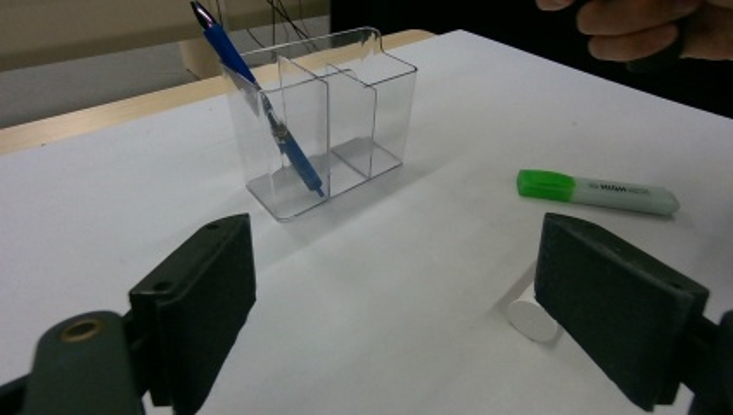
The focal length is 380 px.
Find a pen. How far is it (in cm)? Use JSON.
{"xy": [299, 163], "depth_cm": 24.9}
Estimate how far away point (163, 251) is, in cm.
24.6
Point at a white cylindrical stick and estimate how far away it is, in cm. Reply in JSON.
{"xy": [529, 313], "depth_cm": 20.4}
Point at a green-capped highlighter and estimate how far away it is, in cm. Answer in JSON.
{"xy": [597, 191], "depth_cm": 29.4}
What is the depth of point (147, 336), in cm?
6.4
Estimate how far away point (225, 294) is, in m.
0.080
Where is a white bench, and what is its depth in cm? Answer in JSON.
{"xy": [104, 215], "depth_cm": 26.8}
